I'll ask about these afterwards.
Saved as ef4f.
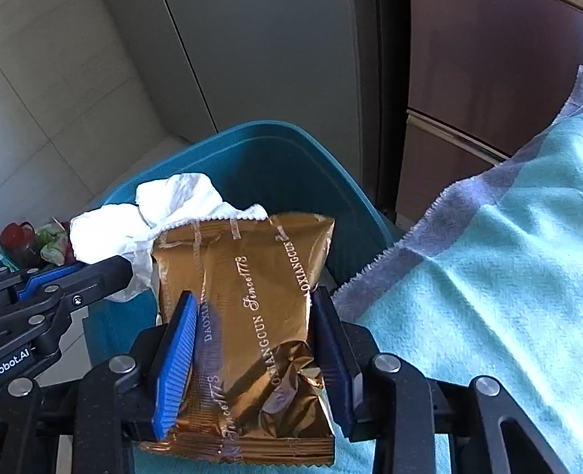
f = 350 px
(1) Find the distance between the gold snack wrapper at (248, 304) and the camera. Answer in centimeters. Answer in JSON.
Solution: {"estimate_cm": 11.3}
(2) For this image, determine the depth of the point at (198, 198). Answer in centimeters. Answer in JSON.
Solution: {"estimate_cm": 20.7}
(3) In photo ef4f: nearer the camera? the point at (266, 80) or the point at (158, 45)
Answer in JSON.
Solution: {"estimate": "point at (266, 80)"}
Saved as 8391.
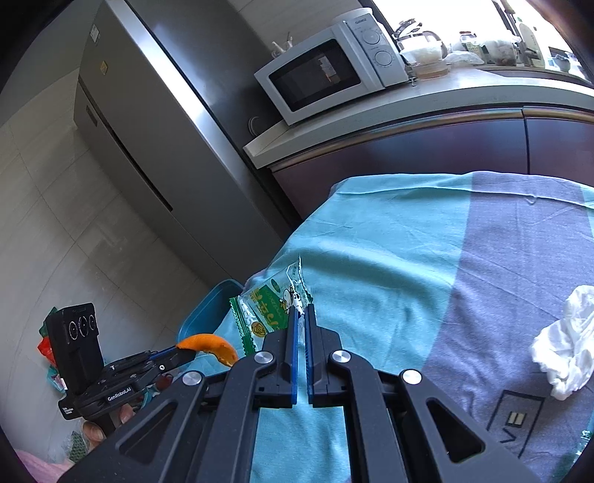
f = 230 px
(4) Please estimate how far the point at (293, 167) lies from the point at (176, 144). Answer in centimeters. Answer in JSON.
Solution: {"estimate_cm": 39.6}
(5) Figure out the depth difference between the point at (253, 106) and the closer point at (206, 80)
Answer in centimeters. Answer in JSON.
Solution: {"estimate_cm": 15.8}
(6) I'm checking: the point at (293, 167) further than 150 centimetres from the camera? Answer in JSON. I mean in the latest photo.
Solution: {"estimate": false}
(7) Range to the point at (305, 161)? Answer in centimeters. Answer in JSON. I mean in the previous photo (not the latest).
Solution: {"estimate_cm": 26.7}
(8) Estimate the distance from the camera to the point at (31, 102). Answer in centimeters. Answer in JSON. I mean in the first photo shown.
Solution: {"estimate_cm": 89.2}
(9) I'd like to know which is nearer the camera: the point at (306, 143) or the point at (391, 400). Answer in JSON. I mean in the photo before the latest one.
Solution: {"estimate": "point at (391, 400)"}
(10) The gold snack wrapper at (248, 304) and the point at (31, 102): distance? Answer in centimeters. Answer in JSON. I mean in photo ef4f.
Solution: {"estimate_cm": 127.8}
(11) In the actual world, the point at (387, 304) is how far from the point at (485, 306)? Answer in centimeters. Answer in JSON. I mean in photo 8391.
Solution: {"estimate_cm": 9.0}
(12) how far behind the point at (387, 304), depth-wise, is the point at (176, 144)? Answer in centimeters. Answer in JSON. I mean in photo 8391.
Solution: {"estimate_cm": 39.9}
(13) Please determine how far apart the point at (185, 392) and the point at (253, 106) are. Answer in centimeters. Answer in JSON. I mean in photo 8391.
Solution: {"estimate_cm": 86.4}
